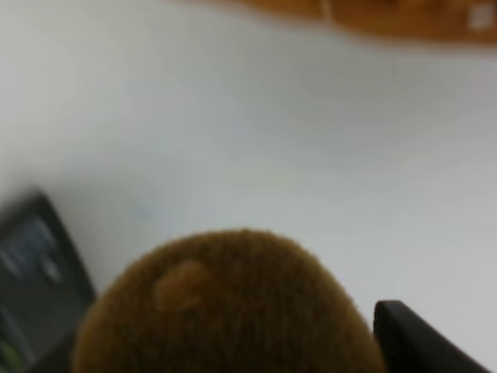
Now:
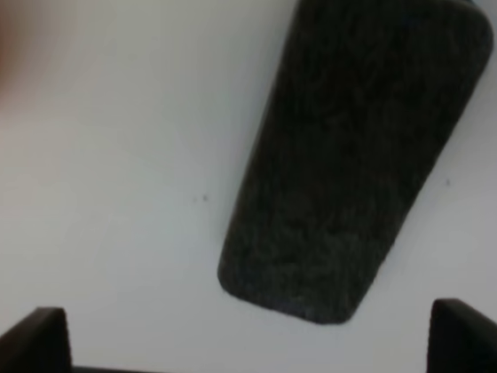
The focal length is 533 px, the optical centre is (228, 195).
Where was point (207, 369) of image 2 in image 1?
out of view
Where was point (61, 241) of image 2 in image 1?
out of view
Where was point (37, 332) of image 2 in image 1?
on the gripper
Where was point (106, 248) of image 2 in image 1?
out of view
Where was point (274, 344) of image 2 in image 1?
out of view
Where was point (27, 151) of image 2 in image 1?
out of view
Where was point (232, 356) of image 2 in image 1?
out of view
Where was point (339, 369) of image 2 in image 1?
out of view
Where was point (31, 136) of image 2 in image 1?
out of view
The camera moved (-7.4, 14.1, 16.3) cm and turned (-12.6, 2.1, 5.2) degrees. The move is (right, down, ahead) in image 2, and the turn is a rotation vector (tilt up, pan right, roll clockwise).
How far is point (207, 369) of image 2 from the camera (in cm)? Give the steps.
Same point in image 1: out of view, so can't triangulate
Depth ≈ 24.3 cm
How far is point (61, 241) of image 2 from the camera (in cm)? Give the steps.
Same point in image 1: out of view, so can't triangulate
Depth ≈ 21.6 cm
